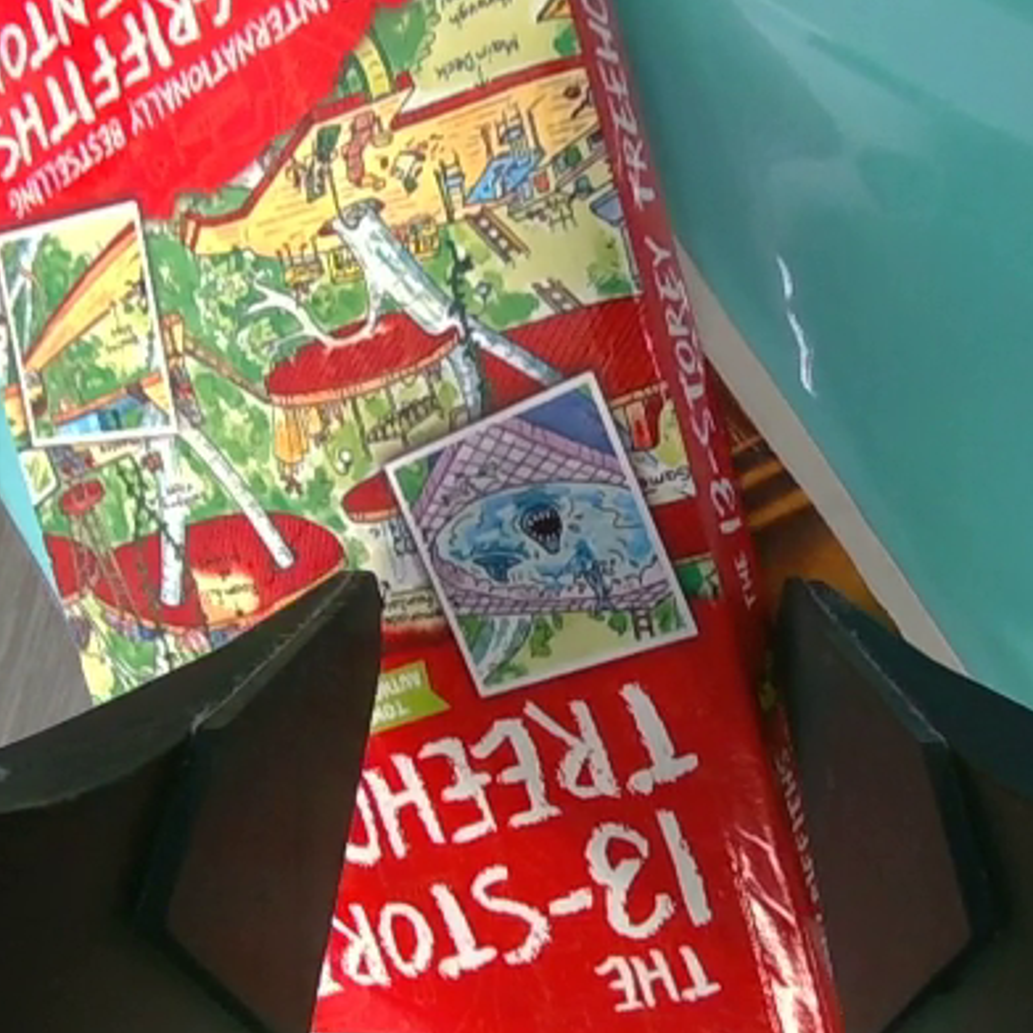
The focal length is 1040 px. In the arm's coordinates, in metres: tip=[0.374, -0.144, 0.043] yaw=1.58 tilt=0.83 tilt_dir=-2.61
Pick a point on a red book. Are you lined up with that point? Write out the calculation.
Red book: at (302, 186)
Spot straight below the gripper: (576, 607)
Offset right in the image ≈ -0.041 m
Offset up in the image ≈ 0.059 m
Image right, in the arm's axes = (cos(yaw), sin(yaw)) = (cos(1.58), sin(1.58)) = (-0.009, 1.000)
Image up, in the arm's axes = (-sin(yaw), cos(yaw)) = (-1.000, -0.009)
Move = offset right × image right + offset up × image up = -0.041 × (-0.009, 1.000) + 0.059 × (-1.000, -0.009) = (-0.059, -0.042) m
New position = tip + move = (0.374, -0.144) + (-0.059, -0.042) = (0.315, -0.186) m
Length of the move = √((-0.059)² + (-0.042)²) = 0.072 m
Lined up (within 0.02 m)? 0.072 ≥ 0.02, so no
